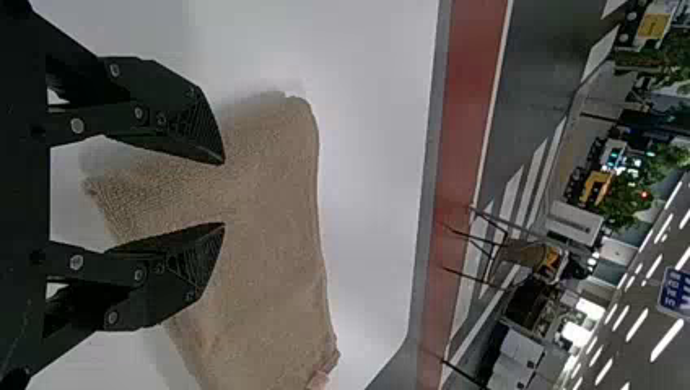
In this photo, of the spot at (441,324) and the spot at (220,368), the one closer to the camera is the spot at (220,368).
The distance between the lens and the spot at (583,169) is 8.66 meters.
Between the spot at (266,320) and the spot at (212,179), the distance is 0.18 meters.
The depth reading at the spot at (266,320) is 0.36 meters.
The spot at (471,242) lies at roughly 3.95 meters from the camera.
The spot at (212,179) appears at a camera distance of 0.26 meters.
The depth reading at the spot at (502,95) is 3.16 meters.
